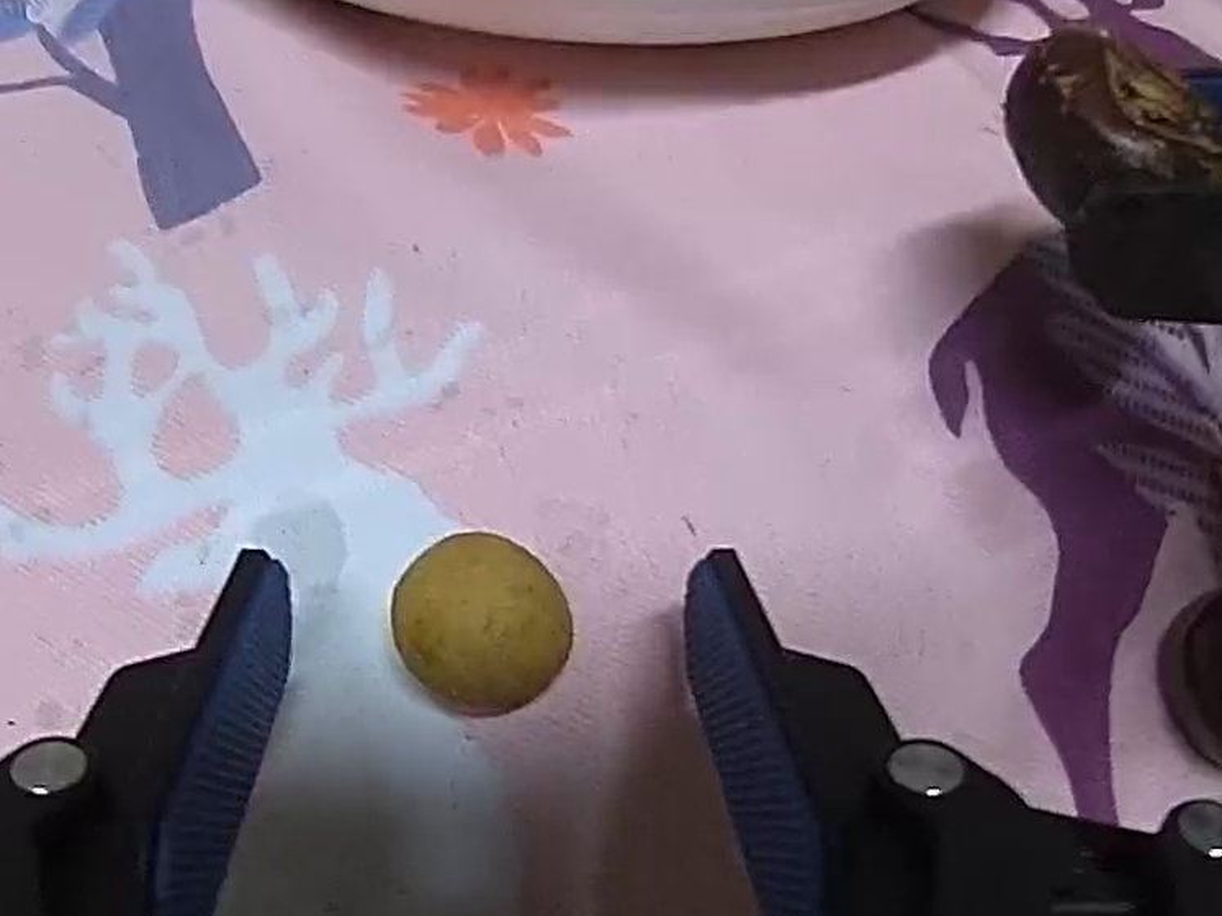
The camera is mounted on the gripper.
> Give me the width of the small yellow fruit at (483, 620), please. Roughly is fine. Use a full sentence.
The breadth of the small yellow fruit at (483, 620) is about 1 in.
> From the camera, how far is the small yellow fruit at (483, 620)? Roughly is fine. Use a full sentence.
The range from the camera to the small yellow fruit at (483, 620) is 5 in.
